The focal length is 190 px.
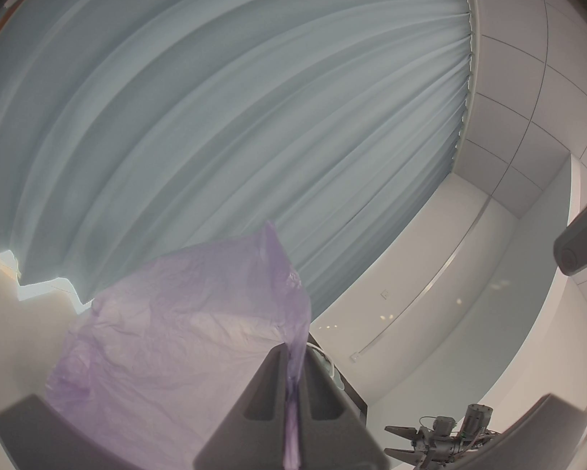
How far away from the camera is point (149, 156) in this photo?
1.131ft

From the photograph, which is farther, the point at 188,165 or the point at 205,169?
the point at 205,169

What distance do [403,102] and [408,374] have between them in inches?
81.32

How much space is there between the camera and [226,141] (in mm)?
465

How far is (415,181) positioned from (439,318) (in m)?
1.292

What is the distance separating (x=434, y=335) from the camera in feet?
4.465

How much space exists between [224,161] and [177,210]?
197 mm

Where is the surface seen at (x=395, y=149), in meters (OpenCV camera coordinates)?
(0.540, -0.461, 0.881)

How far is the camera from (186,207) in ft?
1.614

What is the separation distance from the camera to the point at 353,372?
1.472m

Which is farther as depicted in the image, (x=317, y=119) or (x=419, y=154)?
(x=419, y=154)

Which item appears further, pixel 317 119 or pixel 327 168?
pixel 327 168

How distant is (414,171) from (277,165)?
110.8cm

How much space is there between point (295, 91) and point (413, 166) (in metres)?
1.003

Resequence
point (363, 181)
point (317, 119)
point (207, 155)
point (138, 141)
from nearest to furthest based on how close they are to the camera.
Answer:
point (138, 141)
point (207, 155)
point (317, 119)
point (363, 181)

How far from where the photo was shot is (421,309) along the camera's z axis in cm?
151.2

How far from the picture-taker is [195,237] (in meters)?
0.517

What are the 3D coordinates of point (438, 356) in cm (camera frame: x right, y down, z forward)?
(131.6, 105.1, 120.4)

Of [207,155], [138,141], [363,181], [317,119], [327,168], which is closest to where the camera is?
[138,141]

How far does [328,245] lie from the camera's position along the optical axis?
1021 millimetres

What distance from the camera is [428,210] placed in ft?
5.933

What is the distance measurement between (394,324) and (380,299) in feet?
0.922

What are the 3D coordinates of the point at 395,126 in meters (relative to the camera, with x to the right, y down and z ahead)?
(0.495, -0.534, 0.780)
